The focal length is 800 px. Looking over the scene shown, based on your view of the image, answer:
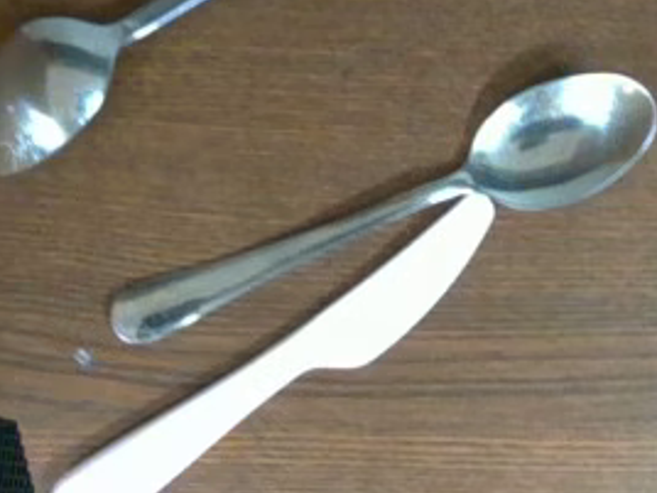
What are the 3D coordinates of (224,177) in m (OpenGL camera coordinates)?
(-0.035, 0.024, -0.278)

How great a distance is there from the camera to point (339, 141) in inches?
10.87

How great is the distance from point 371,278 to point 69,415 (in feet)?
0.36

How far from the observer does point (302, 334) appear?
273 mm

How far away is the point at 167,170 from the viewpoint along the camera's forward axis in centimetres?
27.9

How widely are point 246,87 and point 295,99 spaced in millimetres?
18

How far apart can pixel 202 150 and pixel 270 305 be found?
0.190 ft

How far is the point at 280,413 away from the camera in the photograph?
275 mm

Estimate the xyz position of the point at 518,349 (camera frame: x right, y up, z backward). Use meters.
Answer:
(0.065, -0.035, -0.272)

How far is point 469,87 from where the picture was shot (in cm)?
27.5

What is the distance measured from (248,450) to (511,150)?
0.439 feet

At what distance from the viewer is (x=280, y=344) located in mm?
274

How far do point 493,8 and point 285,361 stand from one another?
0.14 metres

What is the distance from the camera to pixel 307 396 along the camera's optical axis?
27.4 centimetres

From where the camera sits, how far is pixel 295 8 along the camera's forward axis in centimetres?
27.8

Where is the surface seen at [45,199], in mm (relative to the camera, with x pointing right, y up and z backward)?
(-95, 16, -280)

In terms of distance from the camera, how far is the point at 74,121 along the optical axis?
10.53 inches

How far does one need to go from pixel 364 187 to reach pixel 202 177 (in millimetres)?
55
